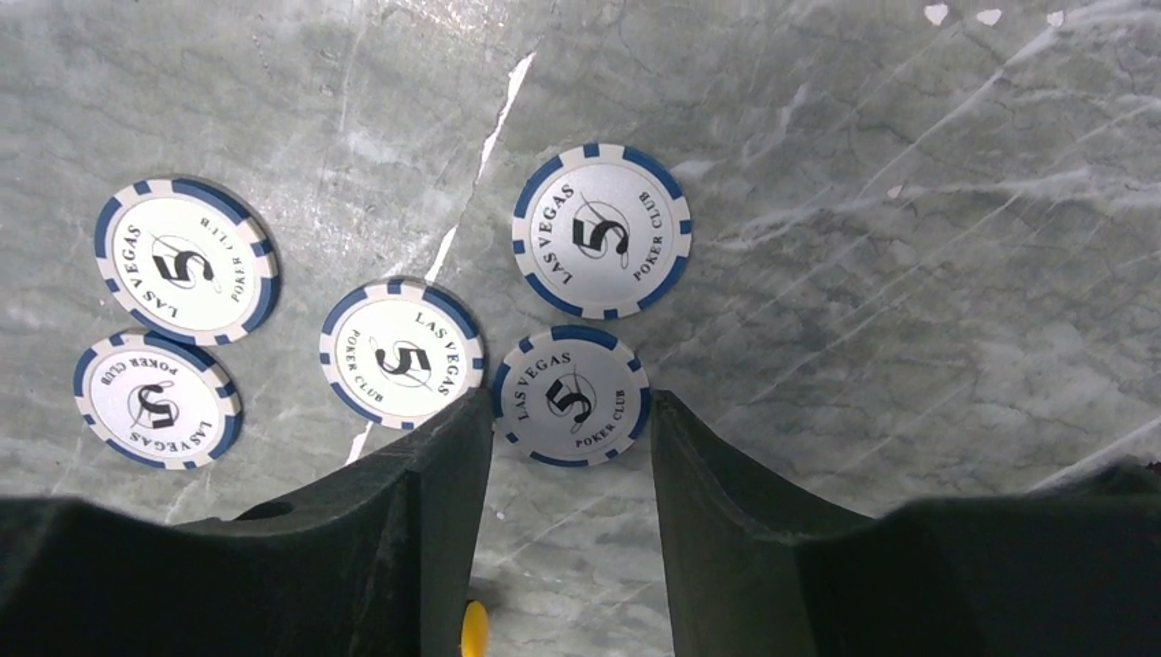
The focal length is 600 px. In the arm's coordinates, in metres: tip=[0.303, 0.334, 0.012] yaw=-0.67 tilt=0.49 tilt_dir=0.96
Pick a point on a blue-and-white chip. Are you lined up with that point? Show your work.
Blue-and-white chip: at (570, 386)
Where the gripper would land: (568, 396)
Offset right in the picture ≈ 0.000 m
Offset up in the picture ≈ 0.003 m
Picture right, in the arm's axes = (cos(yaw), sin(yaw)) = (cos(-0.67), sin(-0.67)) = (0.784, -0.621)
Picture up, in the arm's axes = (-sin(yaw), cos(yaw)) = (0.621, 0.784)
Move = offset right × picture right + offset up × picture up = 0.000 × (0.784, -0.621) + 0.003 × (0.621, 0.784) = (0.002, 0.002) m
Goal = tip + move = (0.303, 0.334) + (0.002, 0.002) = (0.305, 0.336) m
Length of the move = √(0.002² + 0.002²) = 0.003 m
Lined up (within 0.02 m)? 0.003 < 0.02, so yes
